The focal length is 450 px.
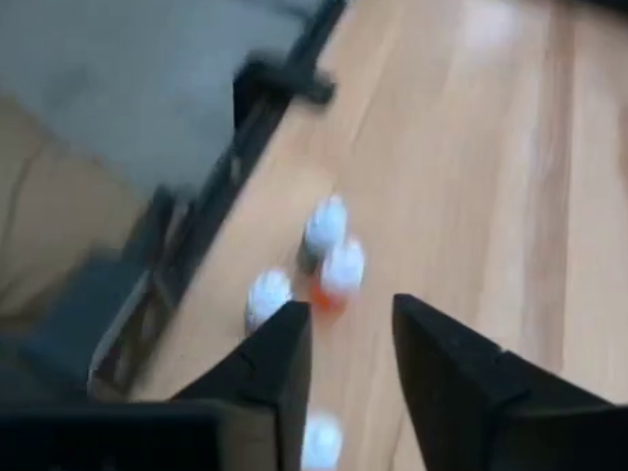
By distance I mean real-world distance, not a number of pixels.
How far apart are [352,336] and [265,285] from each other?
2.42 inches

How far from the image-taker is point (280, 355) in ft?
0.24

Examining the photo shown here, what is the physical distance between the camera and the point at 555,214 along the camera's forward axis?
0.889ft

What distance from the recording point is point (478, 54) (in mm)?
339

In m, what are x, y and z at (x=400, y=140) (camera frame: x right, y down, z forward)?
(0.054, -0.060, 0.281)

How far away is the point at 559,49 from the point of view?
0.36 metres

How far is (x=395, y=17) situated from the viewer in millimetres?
346

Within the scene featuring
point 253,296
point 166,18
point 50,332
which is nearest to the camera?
point 50,332

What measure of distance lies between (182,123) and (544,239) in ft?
3.94

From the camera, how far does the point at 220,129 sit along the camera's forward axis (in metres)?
1.31

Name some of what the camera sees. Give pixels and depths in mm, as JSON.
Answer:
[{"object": "black frame rail", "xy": [213, 206], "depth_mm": 235}]

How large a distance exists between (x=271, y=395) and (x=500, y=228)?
23.0 centimetres

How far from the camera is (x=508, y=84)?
326 mm

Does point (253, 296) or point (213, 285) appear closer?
point (253, 296)

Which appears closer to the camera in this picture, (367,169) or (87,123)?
(367,169)

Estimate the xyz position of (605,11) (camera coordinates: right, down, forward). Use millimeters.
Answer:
(262, -201, 399)

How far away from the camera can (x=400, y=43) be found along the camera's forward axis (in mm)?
330

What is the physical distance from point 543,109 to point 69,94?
52.75 inches
